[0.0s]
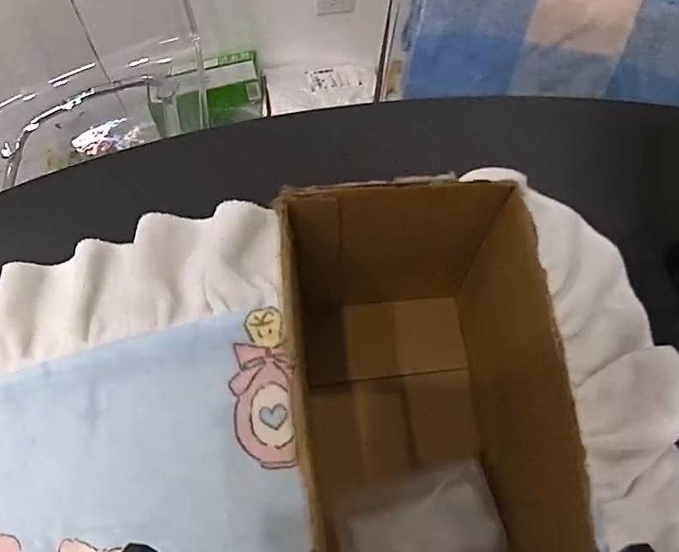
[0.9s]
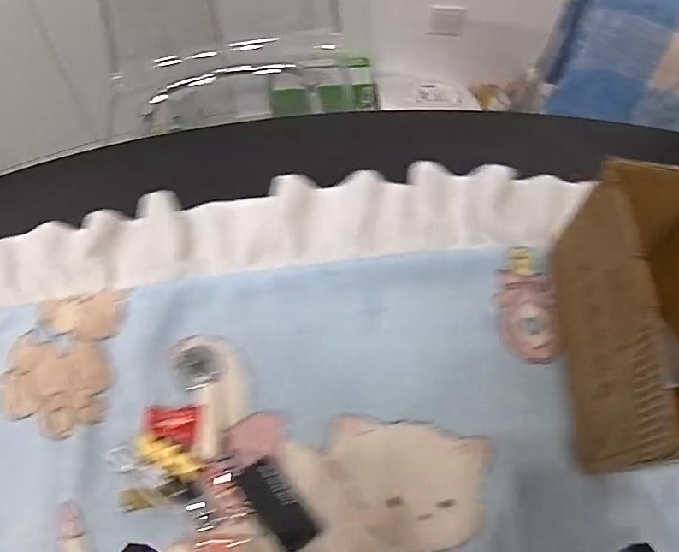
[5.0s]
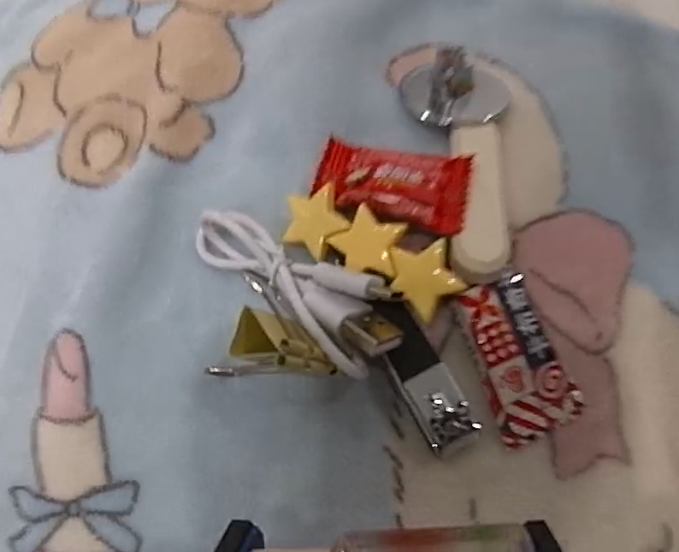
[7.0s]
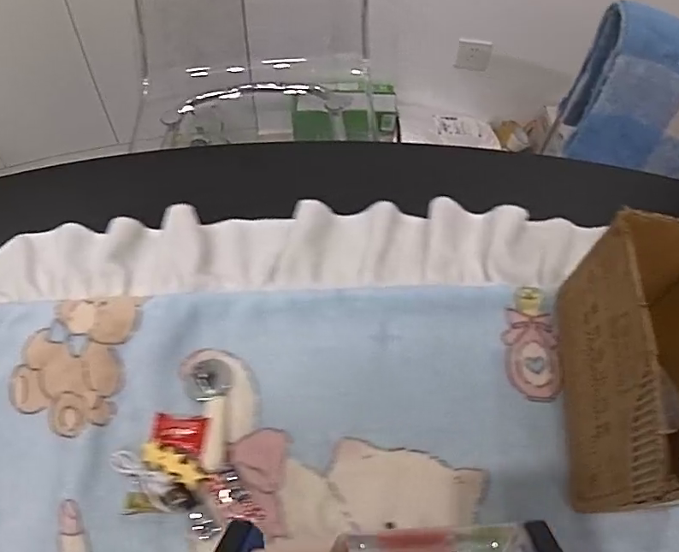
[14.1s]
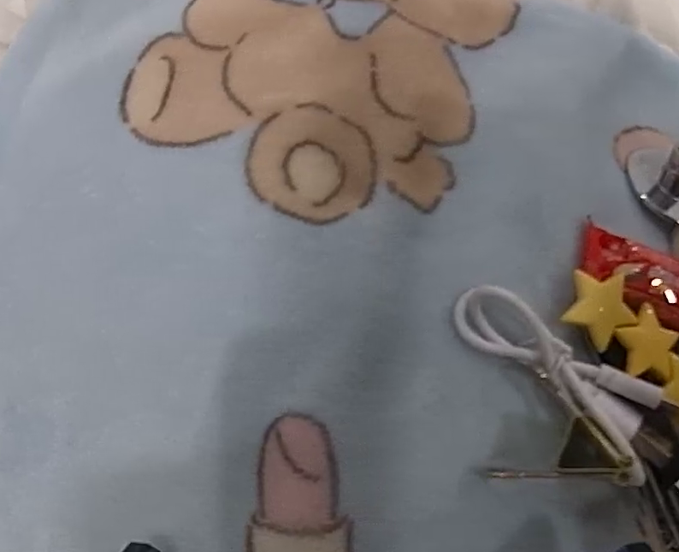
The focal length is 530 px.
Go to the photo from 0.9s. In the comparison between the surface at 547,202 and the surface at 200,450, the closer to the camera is the surface at 200,450.
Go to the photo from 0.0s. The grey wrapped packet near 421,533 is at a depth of 258 mm.
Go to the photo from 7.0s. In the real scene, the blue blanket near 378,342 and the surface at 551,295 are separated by 166 mm, point to point.
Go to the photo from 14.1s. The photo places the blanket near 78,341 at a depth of 126 mm.
